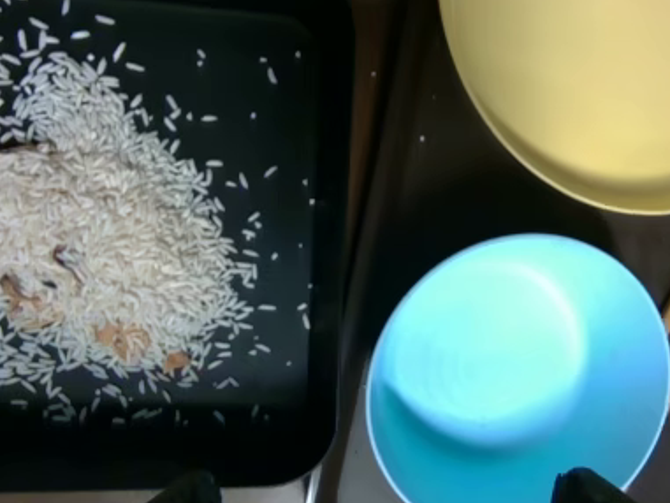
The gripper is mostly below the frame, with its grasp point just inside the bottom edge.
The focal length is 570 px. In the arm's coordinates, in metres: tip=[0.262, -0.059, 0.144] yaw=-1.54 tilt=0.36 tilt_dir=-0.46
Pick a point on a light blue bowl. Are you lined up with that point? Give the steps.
Light blue bowl: at (512, 386)
Spot straight below the gripper: (319, 331)
Offset right in the picture ≈ 0.088 m
Offset up in the picture ≈ -0.028 m
Picture right, in the arm's axes = (cos(yaw), sin(yaw)) = (cos(-1.54), sin(-1.54)) = (0.031, -1.000)
Picture up, in the arm's axes = (-sin(yaw), cos(yaw)) = (1.000, 0.031)
Move = offset right × picture right + offset up × picture up = 0.088 × (0.031, -1.000) + (-0.028) × (1.000, 0.031) = (-0.025, -0.089) m
Target = tip + move = (0.262, -0.059) + (-0.025, -0.089) = (0.237, -0.148) m
Length of the move = √((-0.025)² + (-0.089)²) = 0.092 m
Lined up (within 0.02 m)? 0.092 ≥ 0.02, so no
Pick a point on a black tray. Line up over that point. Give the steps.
Black tray: at (278, 428)
Spot straight below the gripper: (319, 331)
Offset right in the picture ≈ -0.017 m
Offset up in the picture ≈ -0.042 m
Picture right, in the arm's axes = (cos(yaw), sin(yaw)) = (cos(-1.54), sin(-1.54)) = (0.031, -1.000)
Picture up, in the arm's axes = (-sin(yaw), cos(yaw)) = (1.000, 0.031)
Move = offset right × picture right + offset up × picture up = -0.017 × (0.031, -1.000) + (-0.042) × (1.000, 0.031) = (-0.043, 0.016) m
Target = tip + move = (0.262, -0.059) + (-0.043, 0.016) = (0.219, -0.043) m
Length of the move = √((-0.043)² + 0.016²) = 0.046 m
Lined up before the move (within 0.02 m)? 0.046 ≥ 0.02, so no
